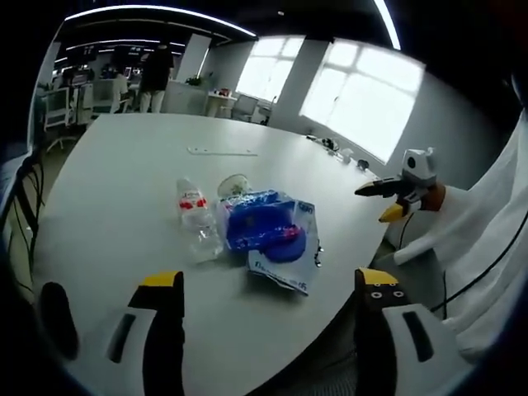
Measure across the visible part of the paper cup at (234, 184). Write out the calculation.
Physical size: about 6.5 cm
Edge pixels: (218, 189), (247, 181)
Size in pixels = sqrt((247 - 218)^2 + (189 - 181)^2) = 30 px
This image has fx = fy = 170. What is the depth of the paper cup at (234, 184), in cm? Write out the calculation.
Depth = focal length * physical size / size in pixels = 170 * 6.5 / 30 = 36.8 cm
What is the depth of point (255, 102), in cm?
290.8
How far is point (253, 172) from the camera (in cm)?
56.0
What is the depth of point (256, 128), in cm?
119.1
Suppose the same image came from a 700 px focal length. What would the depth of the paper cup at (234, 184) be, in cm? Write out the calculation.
Depth = focal length * physical size / size in pixels = 700 * 6.5 / 30 = 151.7 cm
